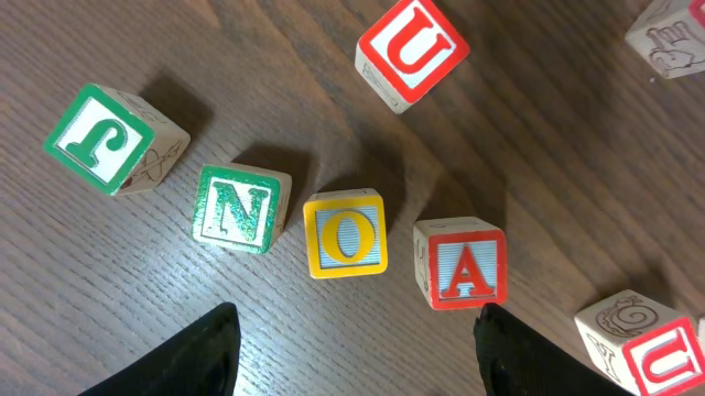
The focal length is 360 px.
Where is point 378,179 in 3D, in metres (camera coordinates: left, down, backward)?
(-0.010, -0.008, -0.161)

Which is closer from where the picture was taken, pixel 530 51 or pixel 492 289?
pixel 492 289

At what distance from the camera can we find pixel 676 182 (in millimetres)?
166

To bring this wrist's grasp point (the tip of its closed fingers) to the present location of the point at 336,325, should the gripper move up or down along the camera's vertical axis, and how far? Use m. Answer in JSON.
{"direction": "down", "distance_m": 0.026}

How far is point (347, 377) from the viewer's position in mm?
171

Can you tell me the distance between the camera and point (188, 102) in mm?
155

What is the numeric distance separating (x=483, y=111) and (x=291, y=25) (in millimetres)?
92

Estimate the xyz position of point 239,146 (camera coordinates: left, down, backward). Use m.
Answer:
(0.051, -0.023, -0.157)

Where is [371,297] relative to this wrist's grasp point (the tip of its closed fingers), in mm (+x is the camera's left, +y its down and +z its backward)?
(-9, 13, -72)

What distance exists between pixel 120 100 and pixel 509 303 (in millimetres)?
185

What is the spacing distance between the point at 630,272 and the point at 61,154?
246 millimetres

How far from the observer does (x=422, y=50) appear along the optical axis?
126 mm

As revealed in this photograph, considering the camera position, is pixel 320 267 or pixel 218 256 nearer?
pixel 320 267

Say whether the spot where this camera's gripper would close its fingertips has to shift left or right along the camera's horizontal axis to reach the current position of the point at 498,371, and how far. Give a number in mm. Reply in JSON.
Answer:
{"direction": "right", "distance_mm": 32}

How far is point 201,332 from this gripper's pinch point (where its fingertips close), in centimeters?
3.8

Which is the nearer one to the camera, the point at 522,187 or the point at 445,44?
the point at 445,44

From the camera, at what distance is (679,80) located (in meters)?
0.16

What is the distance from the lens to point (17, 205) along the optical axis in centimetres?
15.7

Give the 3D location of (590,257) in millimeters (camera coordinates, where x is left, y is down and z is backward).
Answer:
(-112, 28, -168)

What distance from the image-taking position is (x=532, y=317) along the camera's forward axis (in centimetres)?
17.1

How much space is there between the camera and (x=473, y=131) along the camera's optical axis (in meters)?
0.16

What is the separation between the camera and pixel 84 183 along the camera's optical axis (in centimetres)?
15.7

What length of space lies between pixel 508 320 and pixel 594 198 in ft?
0.38

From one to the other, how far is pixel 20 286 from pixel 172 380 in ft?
0.50

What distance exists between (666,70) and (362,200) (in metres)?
0.15
